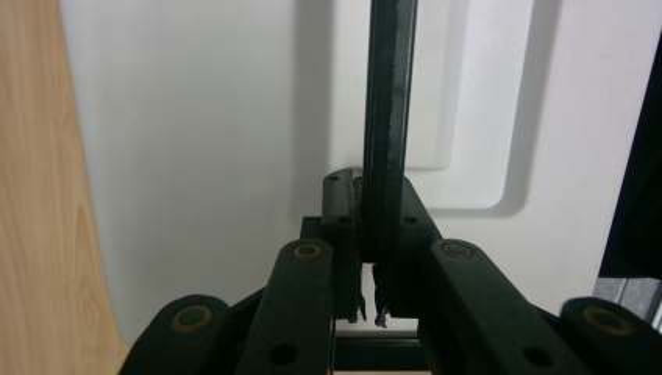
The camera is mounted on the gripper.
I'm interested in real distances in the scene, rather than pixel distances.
Please give distance of the spot at pixel column 55, row 167 from the spot at pixel column 414, row 233. Reply in plain English.
=> 35.0 centimetres or so.
Can you tell how far the spot at pixel column 5, row 138 is from the camera? Reply in plain English.
=> That's 29.7 centimetres.
distance from the spot at pixel column 36, row 146 to the spot at pixel column 5, row 138? Reply in plain English.
=> The distance is about 2.7 centimetres.
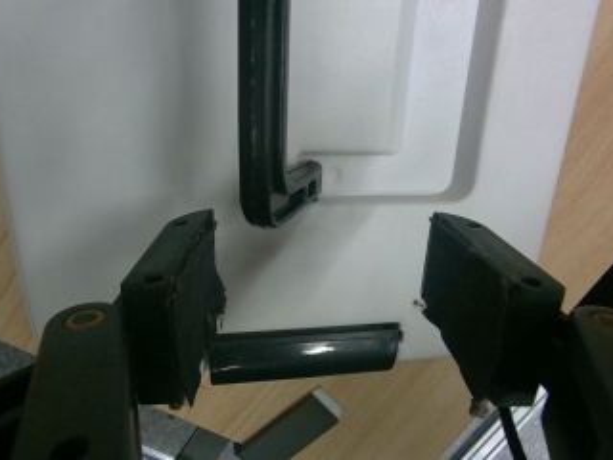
Please give distance of the spot at pixel column 405, row 390 from the spot at pixel column 102, row 250. Reply in plain English.
=> 14.2 centimetres or so.
Can you tell how far the spot at pixel column 205, row 248 is from the camera? Reply in plain English.
=> That's 9.0 centimetres.
distance from the spot at pixel column 138, row 102 to the spot at pixel column 257, row 98? Reply in plain English.
=> The distance is about 5.8 centimetres.
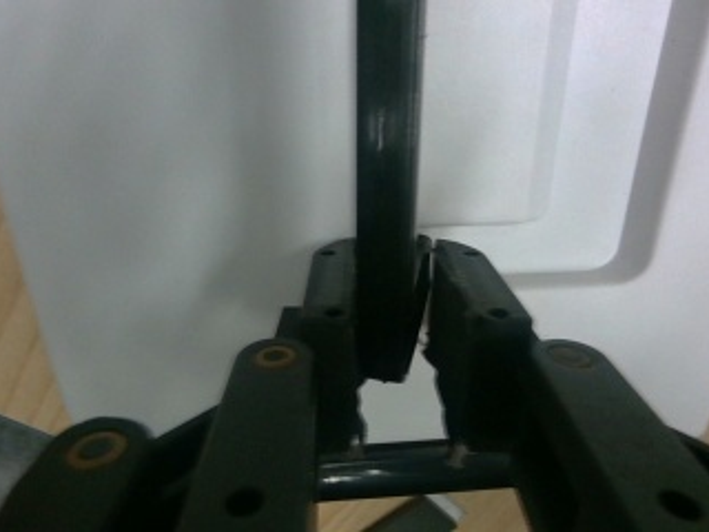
Please give distance of the spot at pixel column 497, row 400 from the spot at pixel column 23, row 224. Reply in plain English.
=> 10.4 centimetres or so.
Can you tell how far the spot at pixel column 617, row 96 is from the camera? Reply in plain English.
=> That's 10.0 centimetres.
distance from the spot at pixel column 617, row 96 to the spot at pixel column 543, row 47? Reply in plain English.
=> The distance is about 1.9 centimetres.
